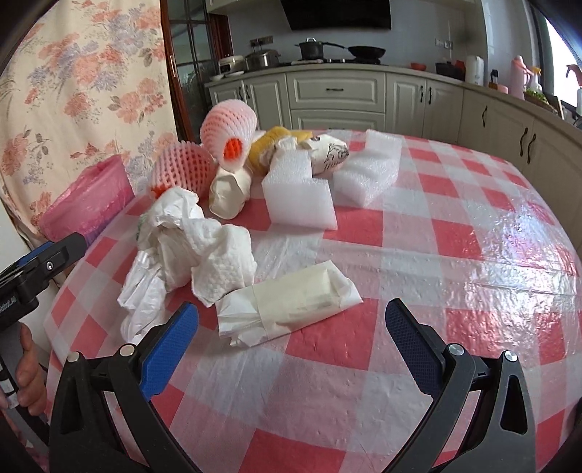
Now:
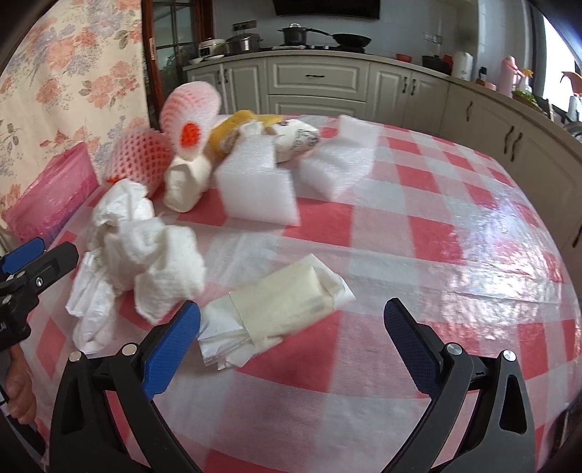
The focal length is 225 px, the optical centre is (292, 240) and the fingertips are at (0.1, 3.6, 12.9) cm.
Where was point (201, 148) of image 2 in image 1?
[243, 161]
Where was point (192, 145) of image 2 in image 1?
[234, 158]
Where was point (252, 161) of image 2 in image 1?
[293, 172]
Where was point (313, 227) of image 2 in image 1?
[348, 231]
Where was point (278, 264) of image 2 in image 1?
[319, 262]
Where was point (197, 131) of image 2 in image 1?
[240, 145]
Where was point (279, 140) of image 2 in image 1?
[313, 154]
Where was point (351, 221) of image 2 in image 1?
[382, 224]
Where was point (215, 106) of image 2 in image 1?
[254, 122]
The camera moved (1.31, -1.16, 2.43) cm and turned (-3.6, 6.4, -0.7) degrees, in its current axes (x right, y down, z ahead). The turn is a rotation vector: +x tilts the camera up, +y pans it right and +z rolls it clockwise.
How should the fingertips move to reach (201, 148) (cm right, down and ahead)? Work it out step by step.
Same point in image 1: (243, 161)
Lens distortion: too large to triangulate
Estimated depth ≈ 21.4 cm
Right of the camera ≈ -9.8 cm
Down from the camera ≈ -9.9 cm
Offset = (right, down, depth) - fingertips = (-9.8, -9.9, 21.4) - (0.1, 3.6, 12.9) = (-9.9, -13.5, 8.5) cm
Would closing now pinch that exact spot? no
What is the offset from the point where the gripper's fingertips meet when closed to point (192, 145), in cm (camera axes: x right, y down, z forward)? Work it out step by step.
Same point in image 1: (234, 158)
Lens distortion: too large to triangulate
Estimated depth ≈ 20.4 cm
Right of the camera ≈ -10.5 cm
Down from the camera ≈ -10.0 cm
Offset = (right, down, depth) - fingertips = (-10.5, -10.0, 20.4) - (0.1, 3.6, 12.9) = (-10.6, -13.6, 7.5) cm
Would closing now pinch that exact spot? no
